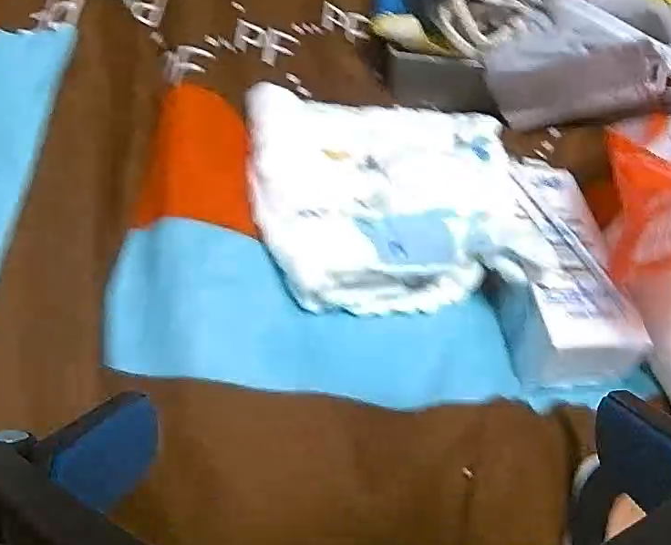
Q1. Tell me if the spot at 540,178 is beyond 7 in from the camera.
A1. Yep

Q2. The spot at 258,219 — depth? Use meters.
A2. 0.266

